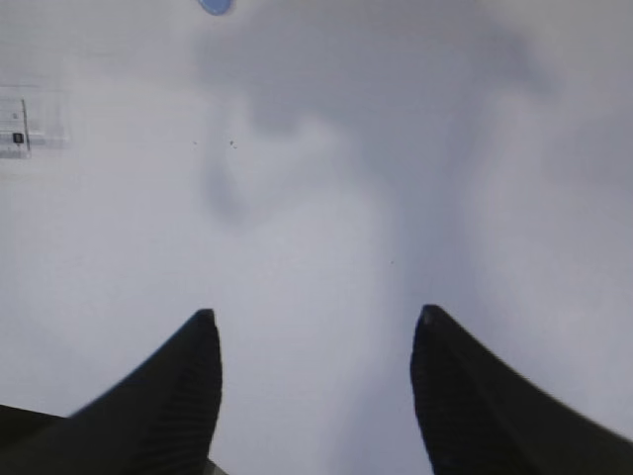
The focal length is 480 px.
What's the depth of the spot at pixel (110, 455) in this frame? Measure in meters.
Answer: Looks like 0.064 m.
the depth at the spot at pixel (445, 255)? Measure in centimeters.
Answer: Estimated at 26.7 cm.
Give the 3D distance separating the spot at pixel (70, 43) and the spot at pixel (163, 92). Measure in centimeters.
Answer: My estimate is 5.1 cm.
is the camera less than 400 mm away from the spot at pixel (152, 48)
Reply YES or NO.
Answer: YES
